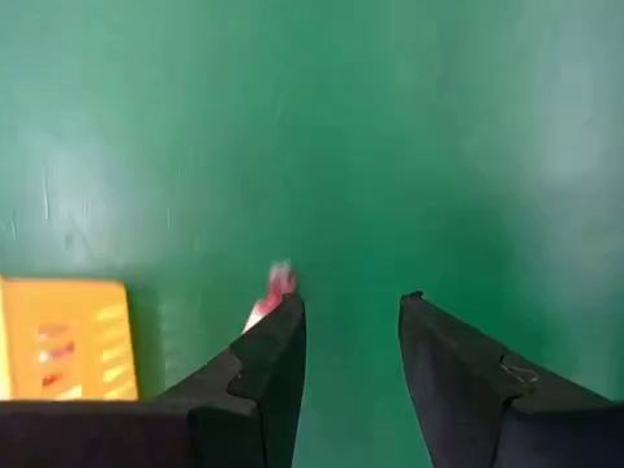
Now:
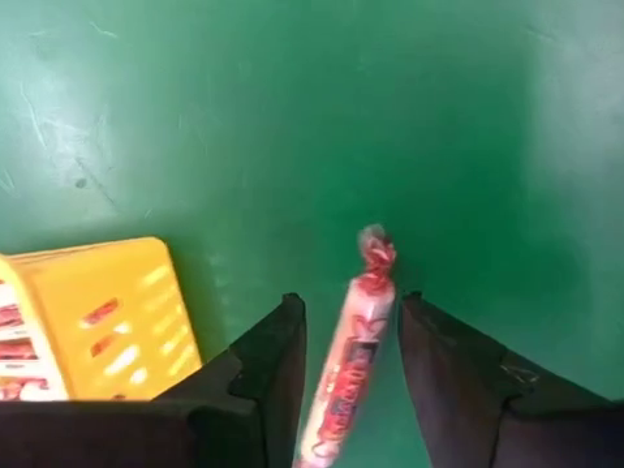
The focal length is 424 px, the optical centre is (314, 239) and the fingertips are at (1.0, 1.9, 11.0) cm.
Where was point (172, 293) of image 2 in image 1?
[122, 330]
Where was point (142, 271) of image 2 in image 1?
[101, 305]
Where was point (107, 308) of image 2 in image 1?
[65, 330]
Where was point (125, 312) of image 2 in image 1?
[80, 337]
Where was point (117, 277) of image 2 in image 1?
[80, 304]
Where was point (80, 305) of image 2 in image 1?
[42, 323]
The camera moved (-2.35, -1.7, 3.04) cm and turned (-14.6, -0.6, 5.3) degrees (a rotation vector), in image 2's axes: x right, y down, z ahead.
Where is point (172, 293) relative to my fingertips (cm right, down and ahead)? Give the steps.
Match in image 1: (122, 330)
Lens distortion: small
Corrected for the turn = (122, 330) rotated by (14.6, 0.6, -5.3) degrees = (136, 237)
Disparity in y = 237 - 293 = -56 px
Pixels from centre = 237 - 239 = -2 px
Depth = (focal length · move down - pixels from centre · move ahead) / disparity = (424 · (-1.7) - (-2) · 3.04) / (-56) = (-720.8 - (-6.08)) / (-56) = -714.72 / (-56) = 12.8 cm
Right of the camera = (x - centre x) · depth / focal length = (172 - 314) · 12.8 / 424 = -4.3 cm
Down from the camera = (y - centre y) · depth / focal length = (293 - 239) · 12.8 / 424 = 1.6 cm
Offset = (right, down, depth) - fingertips = (-4.3, 1.6, 12.8) - (1.0, 1.9, 11.0) = (-5.3, -0.3, 1.8) cm
Would the fingertips close on that exact spot? no
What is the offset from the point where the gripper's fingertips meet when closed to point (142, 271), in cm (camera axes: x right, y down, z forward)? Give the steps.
Match in image 1: (101, 305)
Lens distortion: small
Corrected for the turn = (101, 305) rotated by (14.6, 0.6, -5.3) degrees = (111, 215)
Disparity in y = 215 - 271 = -56 px
Pixels from centre = 215 - 239 = -24 px
Depth = (focal length · move down - pixels from centre · move ahead) / disparity = (424 · (-1.7) - (-24) · 3.04) / (-56) = (-720.8 - (-72.96)) / (-56) = -647.84 / (-56) = 11.6 cm
Right of the camera = (x - centre x) · depth / focal length = (142 - 314) · 11.6 / 424 = -4.7 cm
Down from the camera = (y - centre y) · depth / focal length = (271 - 239) · 11.6 / 424 = 0.9 cm
Offset = (right, down, depth) - fingertips = (-4.7, 0.9, 11.6) - (1.0, 1.9, 11.0) = (-5.7, -1.0, 0.6) cm
Would the fingertips close on that exact spot? no
